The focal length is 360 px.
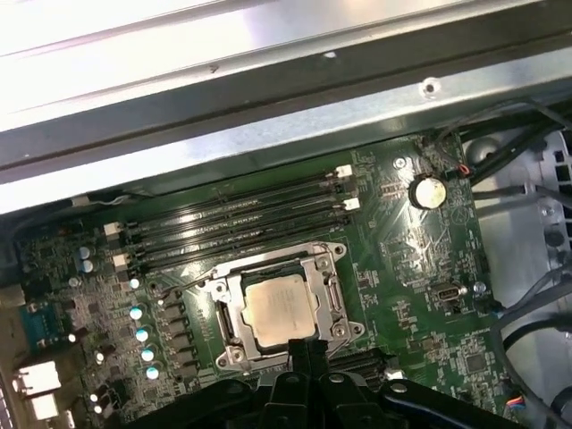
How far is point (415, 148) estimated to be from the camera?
0.766 feet

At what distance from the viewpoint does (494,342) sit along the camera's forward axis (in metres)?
0.231

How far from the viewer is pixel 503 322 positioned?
0.217m

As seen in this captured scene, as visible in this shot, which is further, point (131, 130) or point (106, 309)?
point (106, 309)

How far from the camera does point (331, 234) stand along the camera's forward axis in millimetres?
236

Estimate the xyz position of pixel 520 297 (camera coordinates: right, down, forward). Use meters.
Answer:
(0.171, 0.057, 0.254)

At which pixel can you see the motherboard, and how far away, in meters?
(419,295), 0.239 meters

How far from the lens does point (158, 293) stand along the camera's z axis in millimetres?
236

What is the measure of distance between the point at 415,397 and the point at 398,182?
0.514 feet

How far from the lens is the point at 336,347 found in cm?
23.6

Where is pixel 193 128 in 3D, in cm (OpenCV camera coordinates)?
(-2.1, -2.1, 8.4)

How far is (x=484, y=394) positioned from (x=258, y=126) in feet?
0.854

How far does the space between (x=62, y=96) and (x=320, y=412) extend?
0.266 meters

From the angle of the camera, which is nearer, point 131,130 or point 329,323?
point 131,130

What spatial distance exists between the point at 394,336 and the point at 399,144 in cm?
13.0

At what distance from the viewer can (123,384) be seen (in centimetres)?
23.9

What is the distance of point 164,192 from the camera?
0.232 meters

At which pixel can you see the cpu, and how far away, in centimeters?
(279,310), 23.0 centimeters

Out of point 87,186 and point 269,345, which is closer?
point 87,186
